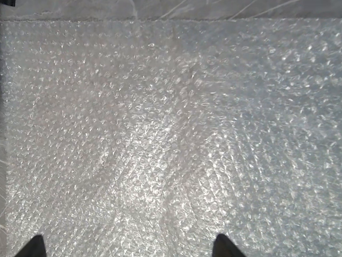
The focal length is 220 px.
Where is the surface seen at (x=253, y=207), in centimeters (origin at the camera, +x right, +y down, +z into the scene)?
(7.8, 7.2, 24.2)

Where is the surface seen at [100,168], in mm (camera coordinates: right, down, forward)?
(-86, 45, 258)

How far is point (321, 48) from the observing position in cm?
20.4

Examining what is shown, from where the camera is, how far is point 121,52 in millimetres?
226

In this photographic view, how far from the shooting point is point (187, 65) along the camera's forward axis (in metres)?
0.220

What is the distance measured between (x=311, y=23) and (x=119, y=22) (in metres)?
0.166

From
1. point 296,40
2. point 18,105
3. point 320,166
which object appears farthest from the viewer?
point 18,105

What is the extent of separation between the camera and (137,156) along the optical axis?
248mm

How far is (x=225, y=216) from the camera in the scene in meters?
0.249

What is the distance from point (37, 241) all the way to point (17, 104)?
23.8cm

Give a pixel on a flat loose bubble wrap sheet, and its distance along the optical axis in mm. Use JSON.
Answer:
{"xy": [196, 132], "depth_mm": 233}

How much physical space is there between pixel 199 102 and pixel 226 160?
0.196 ft

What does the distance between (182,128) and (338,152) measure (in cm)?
13.2

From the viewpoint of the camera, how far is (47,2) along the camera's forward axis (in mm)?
224

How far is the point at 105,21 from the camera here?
22.1cm

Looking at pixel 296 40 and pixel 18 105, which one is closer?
pixel 296 40

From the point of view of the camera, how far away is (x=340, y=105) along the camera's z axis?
0.695 feet

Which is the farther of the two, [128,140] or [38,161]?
[38,161]
